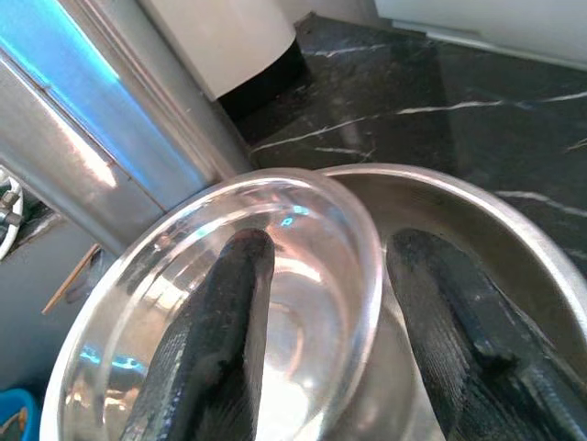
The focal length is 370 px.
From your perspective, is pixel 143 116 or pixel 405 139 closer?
pixel 143 116

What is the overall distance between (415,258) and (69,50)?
172 mm

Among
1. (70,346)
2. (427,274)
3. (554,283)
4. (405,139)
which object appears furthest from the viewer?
(405,139)

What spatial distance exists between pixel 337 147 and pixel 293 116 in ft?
0.25

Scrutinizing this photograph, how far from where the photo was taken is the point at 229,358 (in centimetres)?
5.7

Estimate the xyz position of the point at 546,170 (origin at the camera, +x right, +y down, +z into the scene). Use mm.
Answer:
(121, -22, 170)

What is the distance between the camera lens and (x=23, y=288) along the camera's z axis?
1.568 ft

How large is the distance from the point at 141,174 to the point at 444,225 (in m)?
0.16

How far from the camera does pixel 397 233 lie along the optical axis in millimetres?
97

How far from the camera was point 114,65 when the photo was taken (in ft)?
0.56

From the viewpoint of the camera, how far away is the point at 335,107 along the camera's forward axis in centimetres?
29.8

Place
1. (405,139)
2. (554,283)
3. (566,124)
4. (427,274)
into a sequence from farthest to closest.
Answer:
1. (405,139)
2. (566,124)
3. (554,283)
4. (427,274)

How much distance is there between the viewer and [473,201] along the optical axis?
0.445 feet

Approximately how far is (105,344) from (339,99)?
9.52 inches

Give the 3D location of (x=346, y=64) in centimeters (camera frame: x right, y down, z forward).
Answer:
(5.2, -14.2, 33.8)

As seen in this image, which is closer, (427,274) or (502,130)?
(427,274)

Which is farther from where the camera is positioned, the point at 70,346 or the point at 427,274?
the point at 70,346

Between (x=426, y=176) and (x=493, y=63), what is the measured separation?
0.479 feet

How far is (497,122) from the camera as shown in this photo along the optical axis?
20.4 centimetres

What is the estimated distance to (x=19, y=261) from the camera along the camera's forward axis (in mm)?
459

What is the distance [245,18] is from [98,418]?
1.083 ft

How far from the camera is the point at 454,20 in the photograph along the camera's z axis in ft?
1.06

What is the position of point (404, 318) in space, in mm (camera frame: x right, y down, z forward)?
(29, 26, 91)
